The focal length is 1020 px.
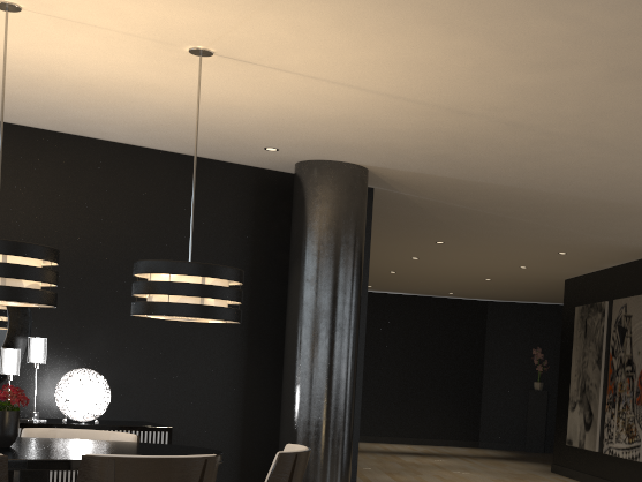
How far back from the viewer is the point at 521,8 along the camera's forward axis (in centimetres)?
435

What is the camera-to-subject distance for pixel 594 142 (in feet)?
21.1

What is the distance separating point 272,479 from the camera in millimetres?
4846

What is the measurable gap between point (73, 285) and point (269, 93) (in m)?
2.28

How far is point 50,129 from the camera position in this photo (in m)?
7.39

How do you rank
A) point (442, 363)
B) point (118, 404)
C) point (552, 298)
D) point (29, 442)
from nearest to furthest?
point (29, 442)
point (118, 404)
point (552, 298)
point (442, 363)

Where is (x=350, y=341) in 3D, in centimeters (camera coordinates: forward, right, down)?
(754, 22, 74)

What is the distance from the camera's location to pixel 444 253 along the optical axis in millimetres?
12340

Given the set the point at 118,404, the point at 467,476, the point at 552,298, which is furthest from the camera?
the point at 552,298

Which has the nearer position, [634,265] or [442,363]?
[634,265]

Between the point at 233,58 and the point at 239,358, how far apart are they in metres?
3.04

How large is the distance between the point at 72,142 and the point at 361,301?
250 centimetres

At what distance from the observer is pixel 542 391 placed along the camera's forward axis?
17951 millimetres

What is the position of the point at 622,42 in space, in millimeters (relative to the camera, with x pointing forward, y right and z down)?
(4617, 1341, -876)

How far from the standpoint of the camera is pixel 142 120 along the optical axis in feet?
22.6

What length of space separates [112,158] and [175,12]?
2.92 metres

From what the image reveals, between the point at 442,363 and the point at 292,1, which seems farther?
the point at 442,363

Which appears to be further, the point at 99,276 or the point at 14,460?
the point at 99,276

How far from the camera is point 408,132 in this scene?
21.6 ft

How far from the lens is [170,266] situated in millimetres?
4928

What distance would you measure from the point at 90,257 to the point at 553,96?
354 cm

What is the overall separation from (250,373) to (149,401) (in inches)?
32.3

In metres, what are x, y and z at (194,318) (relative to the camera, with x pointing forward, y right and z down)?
(5.08, -0.62, 0.38)
